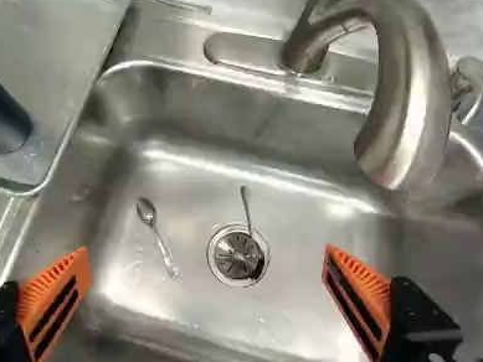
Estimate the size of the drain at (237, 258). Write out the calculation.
True size ≈ 10.9 cm
Edge pixels: (237, 225), (237, 285)
Size in the image = 285 - 225 = 60 px
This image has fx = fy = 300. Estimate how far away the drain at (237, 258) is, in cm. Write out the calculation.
Depth = focal length * true size / size in the image = 300 * 10.9 / 60 = 54.5 cm
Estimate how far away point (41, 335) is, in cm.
13.1
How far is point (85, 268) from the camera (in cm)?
18.0
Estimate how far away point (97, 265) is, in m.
0.517
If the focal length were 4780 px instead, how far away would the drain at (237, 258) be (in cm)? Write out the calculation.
Depth = focal length * true size / size in the image = 4780 * 10.9 / 60 = 868.4 cm
